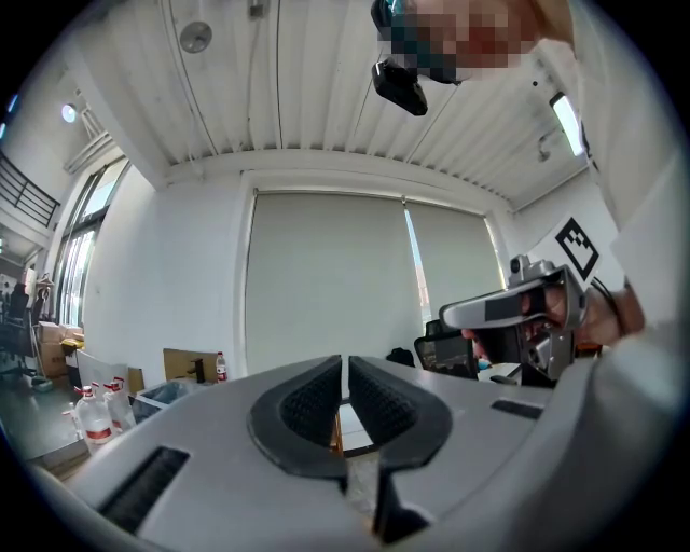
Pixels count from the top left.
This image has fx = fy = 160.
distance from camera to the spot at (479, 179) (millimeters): 1978
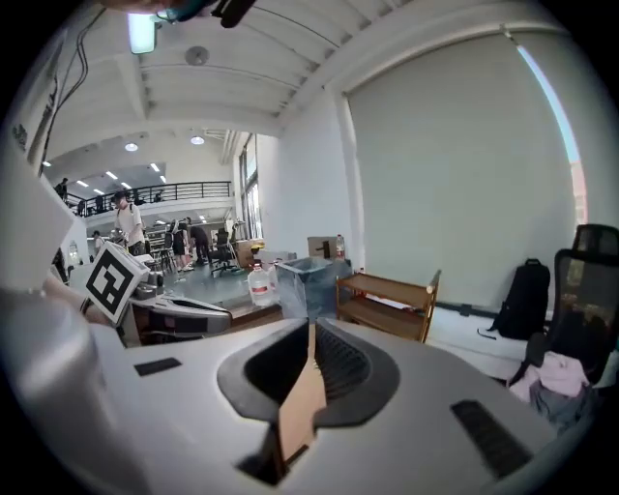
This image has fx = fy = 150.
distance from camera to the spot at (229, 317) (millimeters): 171
